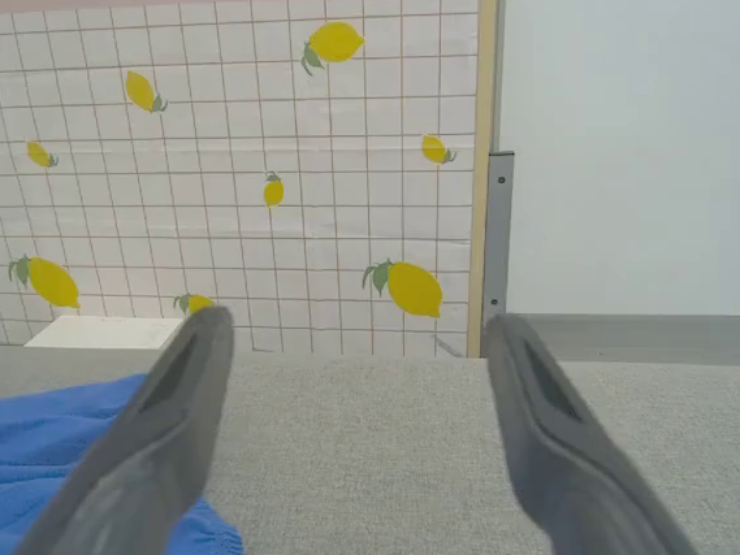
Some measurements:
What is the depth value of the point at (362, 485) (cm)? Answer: 32.8 cm.
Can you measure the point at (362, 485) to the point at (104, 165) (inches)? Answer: 30.1 in.
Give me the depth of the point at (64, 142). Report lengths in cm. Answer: 91.9 cm.
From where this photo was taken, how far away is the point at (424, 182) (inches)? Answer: 35.0 in.
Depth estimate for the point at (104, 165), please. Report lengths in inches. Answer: 36.5 in.
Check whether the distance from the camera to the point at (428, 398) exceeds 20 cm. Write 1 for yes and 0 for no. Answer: 1
